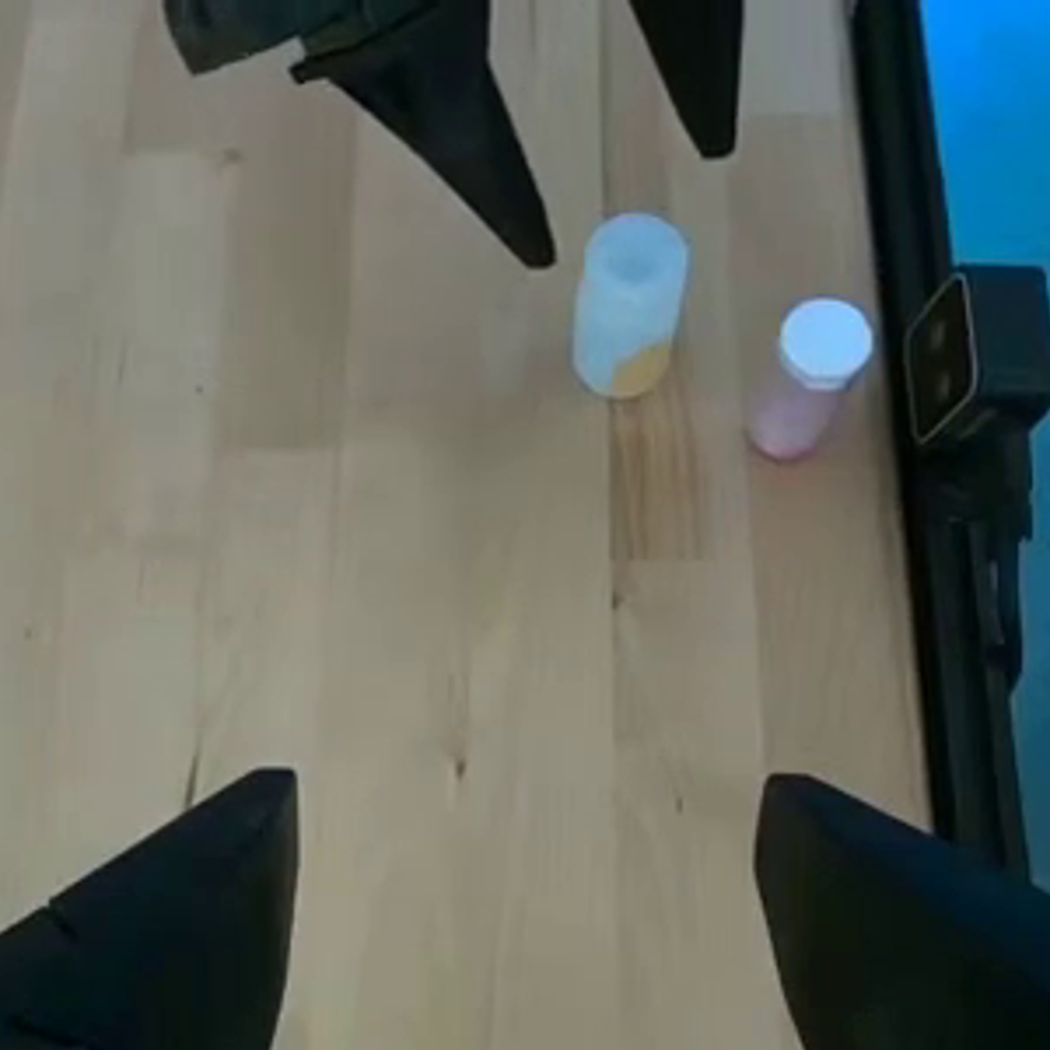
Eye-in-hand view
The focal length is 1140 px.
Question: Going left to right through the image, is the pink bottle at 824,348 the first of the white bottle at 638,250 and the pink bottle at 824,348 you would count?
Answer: no

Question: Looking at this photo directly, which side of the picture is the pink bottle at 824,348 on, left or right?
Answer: right

